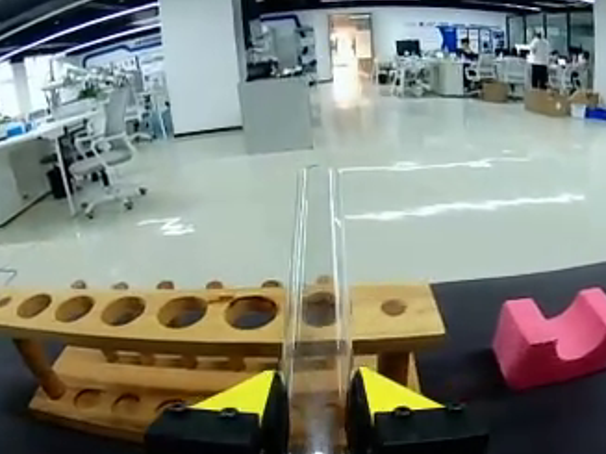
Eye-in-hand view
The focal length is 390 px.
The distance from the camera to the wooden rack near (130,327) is 0.15 meters.
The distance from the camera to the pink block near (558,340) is 0.19 meters.
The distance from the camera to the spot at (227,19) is 4.27 meters.
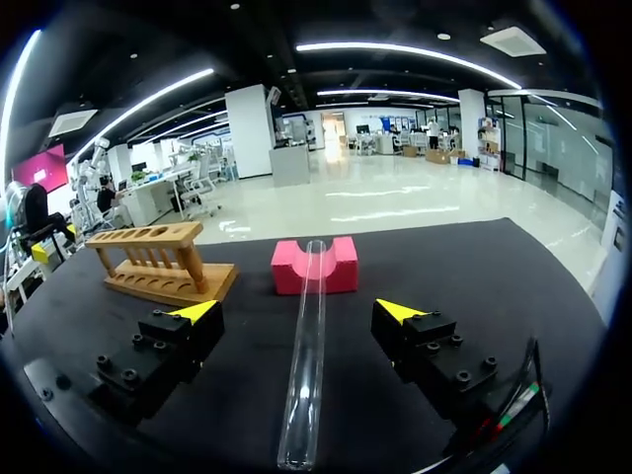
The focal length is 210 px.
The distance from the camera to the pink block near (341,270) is 0.18 meters.
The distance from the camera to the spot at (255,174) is 4.88 meters.
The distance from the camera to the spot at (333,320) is 0.17 meters.
